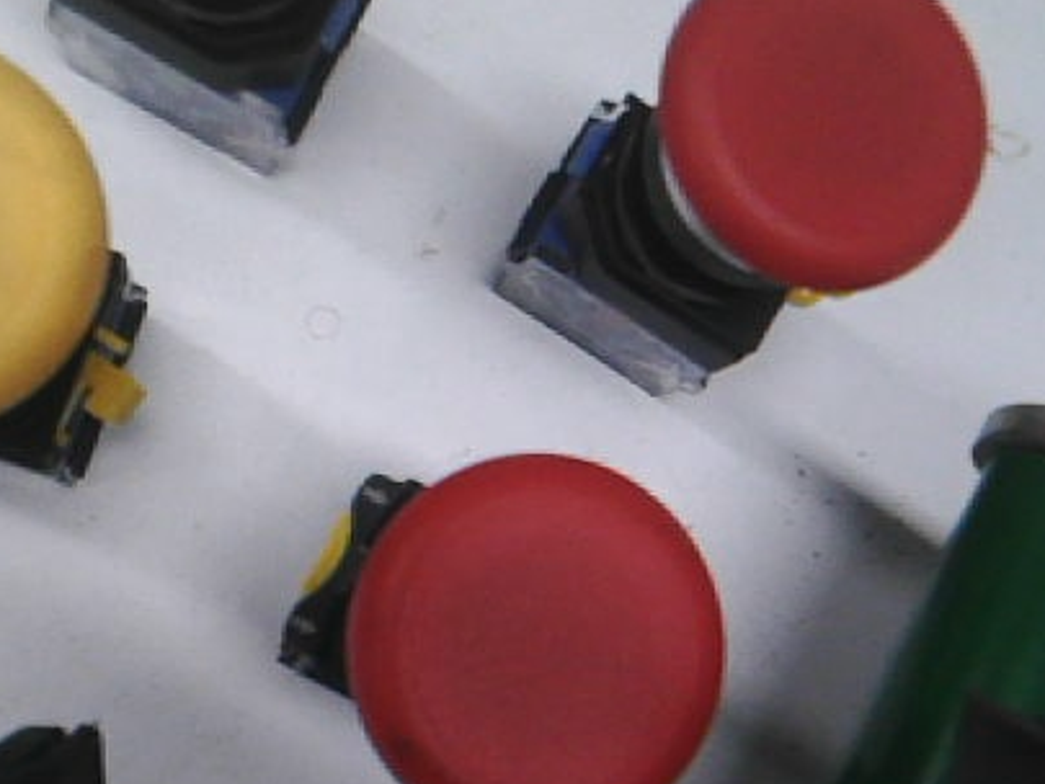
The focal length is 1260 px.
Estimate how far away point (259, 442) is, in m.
0.192
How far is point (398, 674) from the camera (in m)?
0.120
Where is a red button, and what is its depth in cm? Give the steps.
Pixel: (535, 615)
Endpoints: (349, 647), (723, 647)
Apparent size = 723 - 349 = 374 px
True size ≈ 3.8 cm
Distance from the camera = focal length × true size / apparent size = 1260 × 3.8 / 374 = 12.8 cm
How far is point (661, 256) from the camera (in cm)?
16.2
